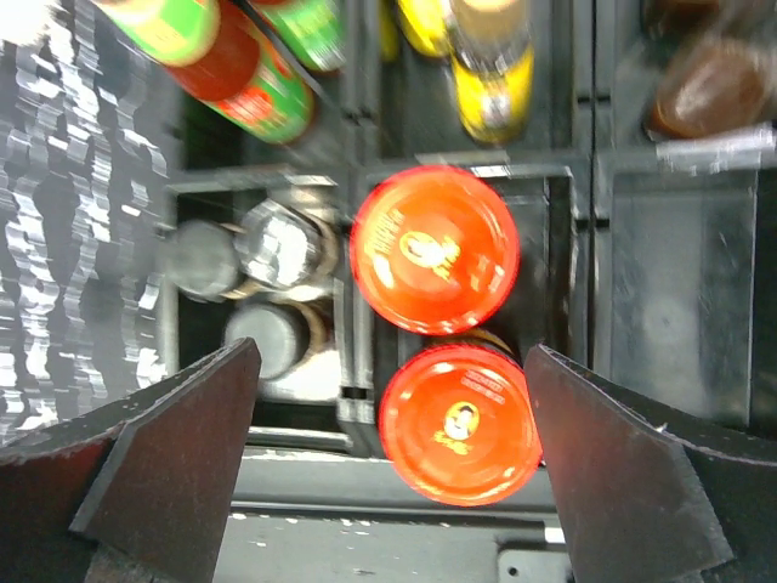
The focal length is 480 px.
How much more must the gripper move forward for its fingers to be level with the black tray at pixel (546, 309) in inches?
4.4
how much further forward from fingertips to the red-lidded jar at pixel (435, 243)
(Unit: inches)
2.2
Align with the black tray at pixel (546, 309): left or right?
right
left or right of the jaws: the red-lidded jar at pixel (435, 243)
right
